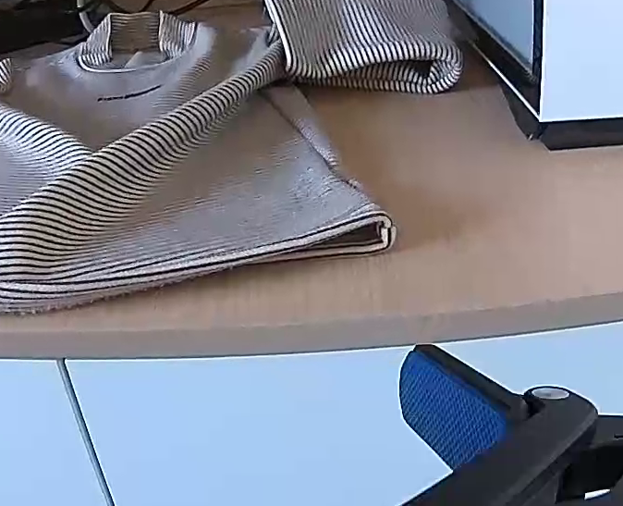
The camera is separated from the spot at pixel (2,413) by 0.313 metres.
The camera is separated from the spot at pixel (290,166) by 0.379 metres.
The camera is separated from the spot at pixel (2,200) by 0.368 metres.
